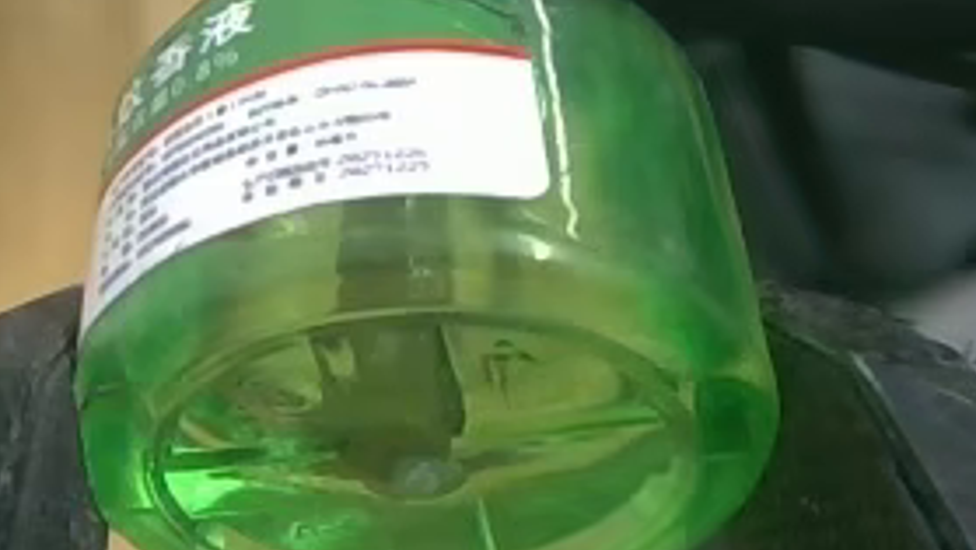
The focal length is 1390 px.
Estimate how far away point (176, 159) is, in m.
0.08
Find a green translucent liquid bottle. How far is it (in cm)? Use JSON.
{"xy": [404, 285], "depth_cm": 7.2}
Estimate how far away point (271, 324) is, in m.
0.07
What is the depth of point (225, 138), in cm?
8.0
